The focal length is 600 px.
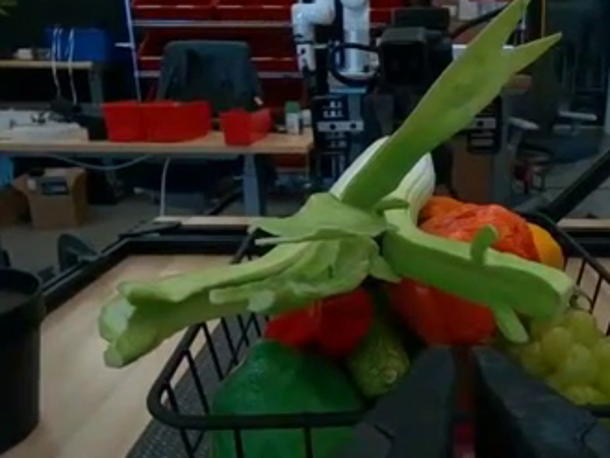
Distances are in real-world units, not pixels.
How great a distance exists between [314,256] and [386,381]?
0.254ft

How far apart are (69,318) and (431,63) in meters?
0.423

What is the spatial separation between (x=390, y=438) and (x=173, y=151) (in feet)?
7.195

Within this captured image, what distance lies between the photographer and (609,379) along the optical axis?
0.728 feet

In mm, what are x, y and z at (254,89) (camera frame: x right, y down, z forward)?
(-235, -698, 3195)

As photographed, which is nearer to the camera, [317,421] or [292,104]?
[317,421]

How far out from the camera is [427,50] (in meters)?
0.558

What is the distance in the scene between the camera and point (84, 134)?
2405 mm

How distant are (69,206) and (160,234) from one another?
3474 millimetres

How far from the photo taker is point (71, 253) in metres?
0.759

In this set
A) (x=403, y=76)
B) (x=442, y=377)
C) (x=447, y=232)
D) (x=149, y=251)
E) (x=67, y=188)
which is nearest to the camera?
(x=442, y=377)

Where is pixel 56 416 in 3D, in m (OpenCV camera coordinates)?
(-0.173, 0.133, 0.452)

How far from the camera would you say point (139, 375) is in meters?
0.502

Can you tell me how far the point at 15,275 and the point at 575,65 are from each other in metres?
5.170

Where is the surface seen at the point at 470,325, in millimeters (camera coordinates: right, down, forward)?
(75, 44, 263)

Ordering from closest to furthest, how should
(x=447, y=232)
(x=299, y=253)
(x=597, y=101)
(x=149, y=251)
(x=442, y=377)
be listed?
(x=442, y=377) < (x=299, y=253) < (x=447, y=232) < (x=149, y=251) < (x=597, y=101)

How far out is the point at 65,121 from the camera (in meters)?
2.552

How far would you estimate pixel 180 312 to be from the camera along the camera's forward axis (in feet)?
0.653

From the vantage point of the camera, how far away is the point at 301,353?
264 mm

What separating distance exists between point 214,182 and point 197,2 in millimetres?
2163

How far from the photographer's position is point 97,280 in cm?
72.5

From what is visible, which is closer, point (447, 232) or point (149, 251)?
point (447, 232)

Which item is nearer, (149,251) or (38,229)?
(149,251)
